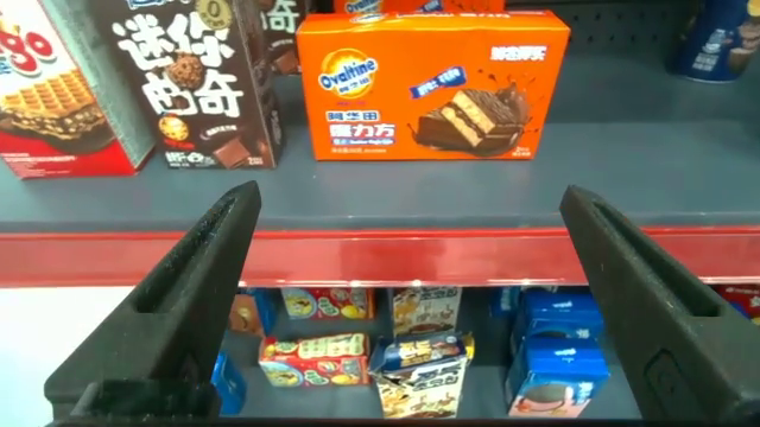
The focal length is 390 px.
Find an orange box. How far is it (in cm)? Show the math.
Position in the image: (429, 83)
Endpoints: (305, 87), (554, 85)
Span in the image = √((554 − 305)² + (87 − 85)²) = 249 px
Real span ≈ 17.0 cm
Distance = focal length × real span ÷ span in the image = 390 × 17.0 ÷ 249 = 26.6 cm
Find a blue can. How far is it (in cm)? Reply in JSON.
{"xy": [721, 34], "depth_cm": 37.4}
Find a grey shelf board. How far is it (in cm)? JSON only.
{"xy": [650, 140], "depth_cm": 33.2}
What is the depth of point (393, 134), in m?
0.295
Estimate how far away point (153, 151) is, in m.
0.327
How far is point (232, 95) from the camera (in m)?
0.266
